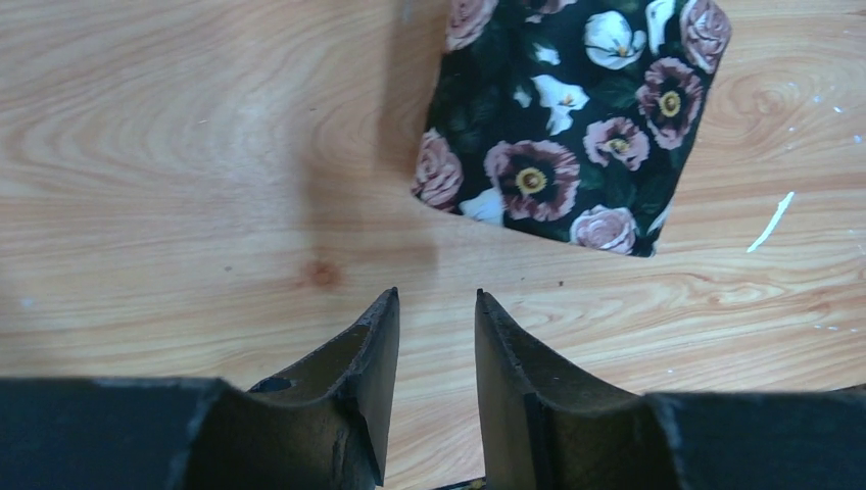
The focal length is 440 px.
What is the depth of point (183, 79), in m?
0.137
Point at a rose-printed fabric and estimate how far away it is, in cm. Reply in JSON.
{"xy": [569, 102], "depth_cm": 10.7}
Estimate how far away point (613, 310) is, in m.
0.202
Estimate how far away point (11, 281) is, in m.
0.143
